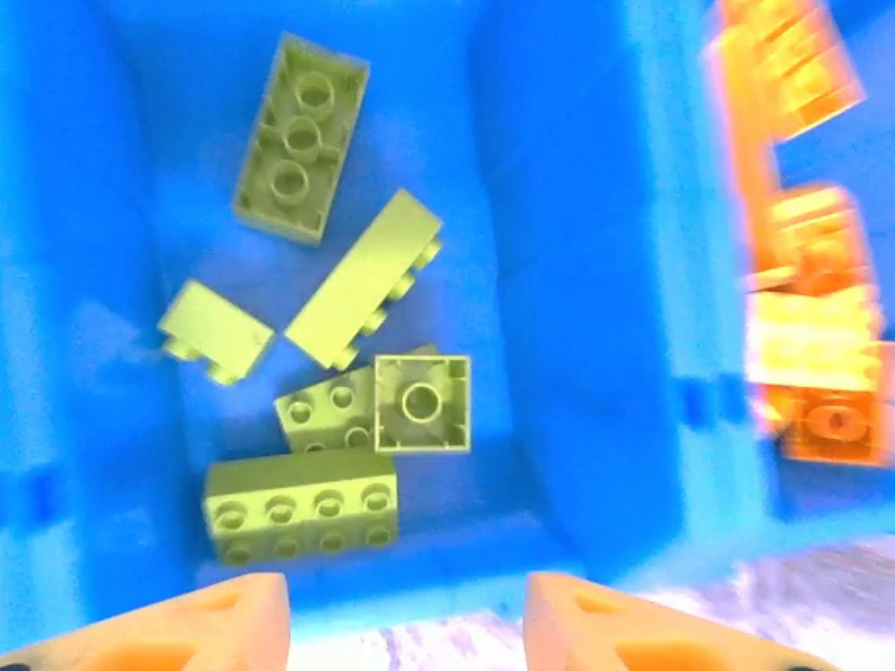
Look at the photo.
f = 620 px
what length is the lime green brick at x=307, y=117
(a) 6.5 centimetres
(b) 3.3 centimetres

a

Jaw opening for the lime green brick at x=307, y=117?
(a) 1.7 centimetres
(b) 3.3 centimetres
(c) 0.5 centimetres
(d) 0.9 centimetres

b

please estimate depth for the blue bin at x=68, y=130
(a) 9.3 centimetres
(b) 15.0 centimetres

b

